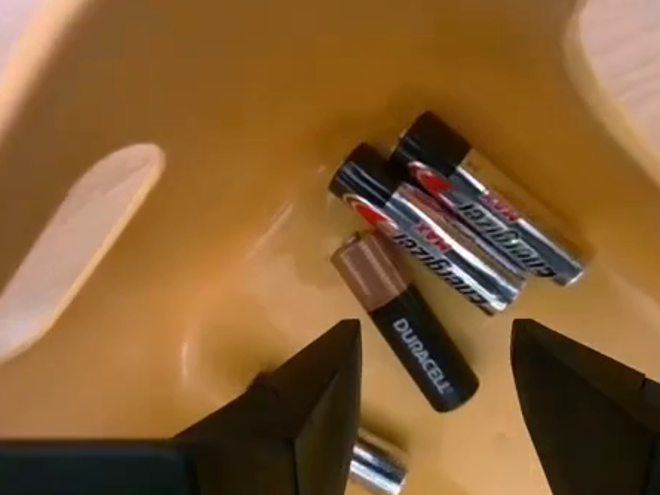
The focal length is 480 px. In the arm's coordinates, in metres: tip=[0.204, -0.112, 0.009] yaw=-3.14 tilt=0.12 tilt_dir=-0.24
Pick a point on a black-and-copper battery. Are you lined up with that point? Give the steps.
Black-and-copper battery: at (365, 261)
Where the gripper would land: (436, 320)
Offset right in the picture ~ -0.018 m
Offset up in the picture ~ 0.015 m
Picture right, in the arm's axes = (cos(yaw), sin(yaw)) = (cos(-3.14), sin(-3.14)) = (-1.000, -0.002)
Picture up, in the arm's axes = (-sin(yaw), cos(yaw)) = (0.002, -1.000)
Move = offset right * picture right + offset up * picture up = -0.018 * (-1.000, -0.002) + 0.015 * (0.002, -1.000) = (0.018, -0.015) m
Goal = tip + move = (0.204, -0.112) + (0.018, -0.015) = (0.222, -0.127) m
Distance to move = sqrt(0.018**2 + (-0.015)**2) = 0.023 m
Lined up (within 0.02 m)? 0.023 >= 0.02, so no
